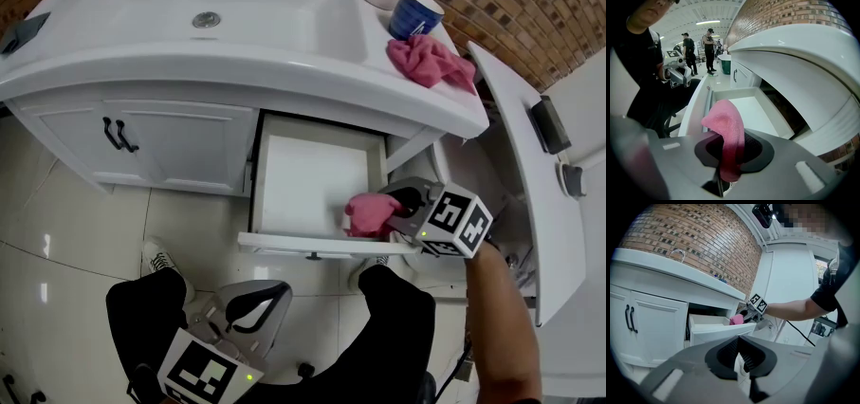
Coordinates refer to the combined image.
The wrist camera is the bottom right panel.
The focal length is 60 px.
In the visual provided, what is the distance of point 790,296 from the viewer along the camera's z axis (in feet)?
2.845

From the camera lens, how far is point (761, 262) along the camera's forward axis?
1321mm

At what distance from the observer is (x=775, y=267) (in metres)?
1.089

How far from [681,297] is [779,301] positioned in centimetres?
132.0

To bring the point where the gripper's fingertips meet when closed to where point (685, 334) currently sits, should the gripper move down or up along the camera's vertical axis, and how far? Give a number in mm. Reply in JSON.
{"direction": "down", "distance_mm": 111}

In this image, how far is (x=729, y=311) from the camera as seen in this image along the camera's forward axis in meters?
0.455

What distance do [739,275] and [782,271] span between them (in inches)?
37.68

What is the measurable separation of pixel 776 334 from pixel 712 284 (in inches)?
33.07

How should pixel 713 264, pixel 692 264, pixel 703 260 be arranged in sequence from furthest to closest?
pixel 713 264 > pixel 703 260 > pixel 692 264

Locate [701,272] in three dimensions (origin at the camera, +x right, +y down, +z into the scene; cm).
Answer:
(-14.5, -13.3, 20.5)

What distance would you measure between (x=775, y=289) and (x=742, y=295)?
3.300 feet

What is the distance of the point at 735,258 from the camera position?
2.769 feet

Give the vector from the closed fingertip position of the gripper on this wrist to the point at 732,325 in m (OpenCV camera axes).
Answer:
(-0.020, 0.014, 0.072)

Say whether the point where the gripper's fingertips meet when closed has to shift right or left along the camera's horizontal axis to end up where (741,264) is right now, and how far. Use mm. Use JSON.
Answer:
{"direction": "right", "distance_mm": 87}

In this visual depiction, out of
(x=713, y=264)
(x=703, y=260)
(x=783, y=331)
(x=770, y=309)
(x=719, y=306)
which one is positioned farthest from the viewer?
(x=783, y=331)

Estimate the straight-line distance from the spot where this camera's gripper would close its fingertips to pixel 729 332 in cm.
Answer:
6.3

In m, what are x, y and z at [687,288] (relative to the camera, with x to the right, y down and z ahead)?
(-0.216, -0.071, 0.215)

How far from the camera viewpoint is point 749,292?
4.454 feet

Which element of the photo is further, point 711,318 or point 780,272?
point 780,272

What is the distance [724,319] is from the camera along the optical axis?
43.8 cm

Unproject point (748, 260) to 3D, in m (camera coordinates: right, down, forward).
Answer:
(0.255, -0.932, 1.054)

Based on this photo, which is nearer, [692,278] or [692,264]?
[692,278]

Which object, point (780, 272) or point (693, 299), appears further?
point (780, 272)

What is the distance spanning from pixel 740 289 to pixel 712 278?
3.036 feet

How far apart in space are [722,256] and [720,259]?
5.0cm

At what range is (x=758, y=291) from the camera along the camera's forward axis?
1.287 m

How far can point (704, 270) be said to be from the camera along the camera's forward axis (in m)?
0.607
